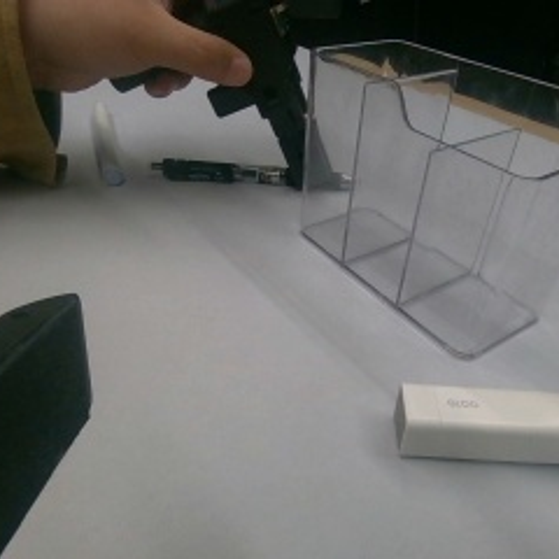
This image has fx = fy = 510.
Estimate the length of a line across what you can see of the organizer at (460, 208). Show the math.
True size ≈ 12.1 cm
Edges: (405, 316), (479, 64)
Size in the image = sqrt((479 - 405)^2 + (316 - 64)^2) = 263 px
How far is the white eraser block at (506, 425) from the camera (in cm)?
17.5
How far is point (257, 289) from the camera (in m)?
0.254
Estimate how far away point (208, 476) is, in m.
0.172
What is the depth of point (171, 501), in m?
0.164
